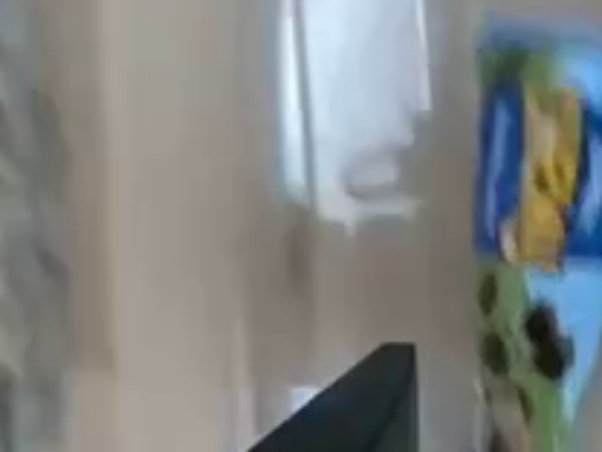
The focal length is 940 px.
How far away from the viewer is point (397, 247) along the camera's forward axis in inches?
7.78

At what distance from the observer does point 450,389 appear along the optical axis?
0.197 metres

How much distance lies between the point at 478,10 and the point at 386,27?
20 mm

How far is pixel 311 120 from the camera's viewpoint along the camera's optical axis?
199 millimetres

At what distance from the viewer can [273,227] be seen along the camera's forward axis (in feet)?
0.662

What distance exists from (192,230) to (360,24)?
0.056 metres

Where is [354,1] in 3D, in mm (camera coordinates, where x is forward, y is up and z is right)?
(196, 47, 12)

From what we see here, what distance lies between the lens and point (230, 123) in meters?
0.202

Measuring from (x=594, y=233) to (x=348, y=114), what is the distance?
59 millimetres

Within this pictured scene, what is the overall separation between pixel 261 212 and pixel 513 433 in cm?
6.9

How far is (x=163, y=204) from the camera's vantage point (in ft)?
0.674

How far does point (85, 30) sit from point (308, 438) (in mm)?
145

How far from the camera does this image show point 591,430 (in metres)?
0.193

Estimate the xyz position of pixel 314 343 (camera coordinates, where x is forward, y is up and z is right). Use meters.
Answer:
(0.202, -0.025, 0.004)

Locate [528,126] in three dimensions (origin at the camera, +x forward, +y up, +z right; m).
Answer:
(0.170, 0.019, 0.042)

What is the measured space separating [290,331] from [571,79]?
7.9 cm

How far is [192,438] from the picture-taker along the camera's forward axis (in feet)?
0.679

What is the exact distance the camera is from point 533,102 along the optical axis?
17.0 centimetres
